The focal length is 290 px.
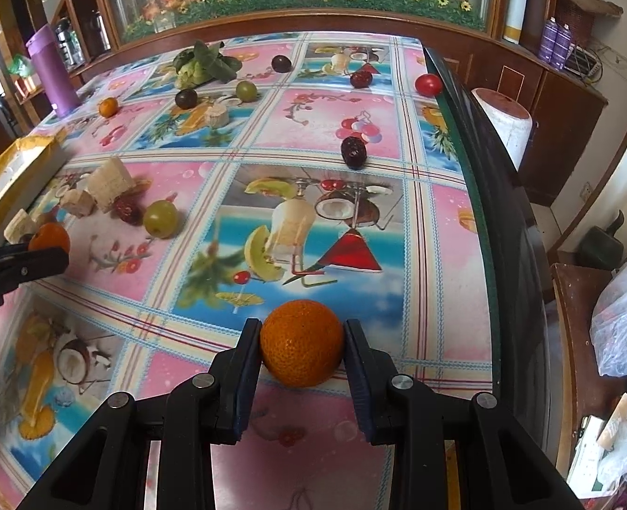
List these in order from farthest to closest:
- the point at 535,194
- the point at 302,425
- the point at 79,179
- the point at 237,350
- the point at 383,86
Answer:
the point at 535,194 → the point at 383,86 → the point at 79,179 → the point at 302,425 → the point at 237,350

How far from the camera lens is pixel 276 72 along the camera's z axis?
1.098 feet

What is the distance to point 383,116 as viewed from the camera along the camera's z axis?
0.251m

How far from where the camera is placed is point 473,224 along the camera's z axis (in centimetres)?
17.3

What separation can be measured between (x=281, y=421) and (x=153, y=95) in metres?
0.441

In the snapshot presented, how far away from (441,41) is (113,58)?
1.584 metres

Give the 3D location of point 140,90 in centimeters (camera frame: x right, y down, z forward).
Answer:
(-28.9, -27.8, 36.2)

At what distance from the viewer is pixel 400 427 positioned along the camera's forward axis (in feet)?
0.207

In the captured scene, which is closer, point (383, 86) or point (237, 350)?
point (237, 350)

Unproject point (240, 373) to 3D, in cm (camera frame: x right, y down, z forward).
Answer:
(-2.1, 3.5, 7.8)

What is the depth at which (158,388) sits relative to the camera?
0.391ft

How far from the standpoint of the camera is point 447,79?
0.303 metres

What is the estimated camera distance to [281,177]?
0.201 m

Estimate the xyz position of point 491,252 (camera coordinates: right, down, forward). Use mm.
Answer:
(114, -2, 160)

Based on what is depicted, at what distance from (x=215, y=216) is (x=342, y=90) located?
21.9 centimetres

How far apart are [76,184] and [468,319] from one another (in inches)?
14.08

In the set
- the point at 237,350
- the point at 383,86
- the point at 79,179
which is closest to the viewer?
the point at 237,350

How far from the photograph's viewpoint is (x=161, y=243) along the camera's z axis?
0.171 m

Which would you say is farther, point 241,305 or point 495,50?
point 495,50

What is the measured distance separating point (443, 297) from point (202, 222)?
0.155 meters

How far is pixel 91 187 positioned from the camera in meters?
0.166

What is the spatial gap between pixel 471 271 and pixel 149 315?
18.9 centimetres
